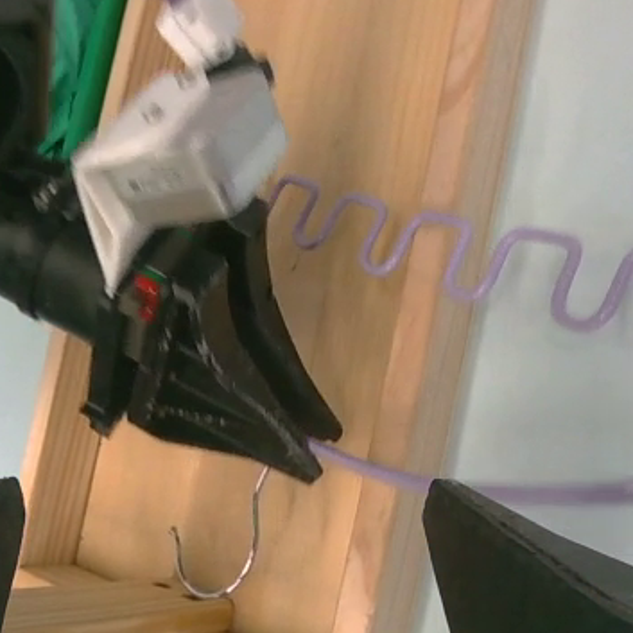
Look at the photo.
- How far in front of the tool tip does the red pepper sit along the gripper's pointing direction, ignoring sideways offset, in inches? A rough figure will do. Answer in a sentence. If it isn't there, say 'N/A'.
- N/A
